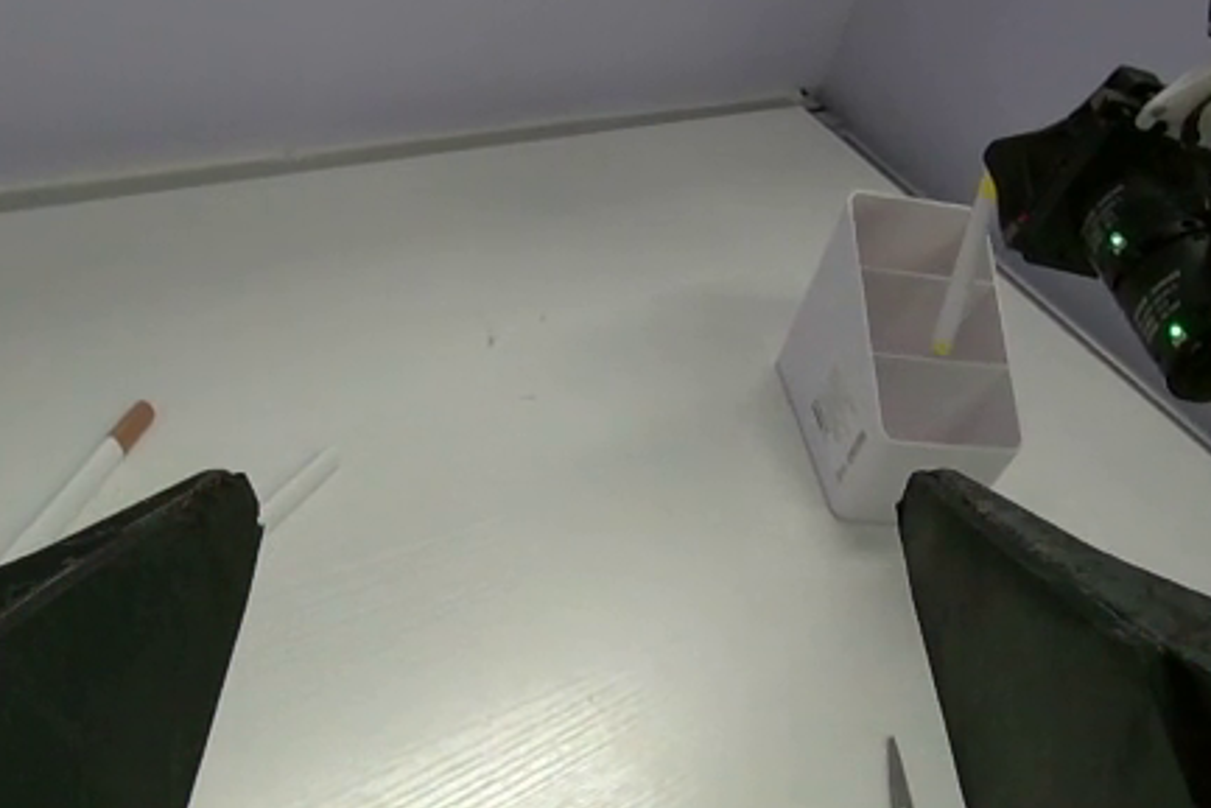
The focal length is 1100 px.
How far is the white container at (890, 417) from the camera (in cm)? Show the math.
Physical size ≈ 14.2 cm
Opposite edges: (778, 374), (1001, 336)
Size in pixels = √((1001 - 778)² + (374 - 336)²) = 226 px
Distance from the camera = focal length · physical size / size in pixels = 1100 · 14.2 / 226 = 69.1 cm
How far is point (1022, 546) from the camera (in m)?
0.110
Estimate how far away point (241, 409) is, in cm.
58.4
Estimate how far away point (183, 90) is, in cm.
71.6
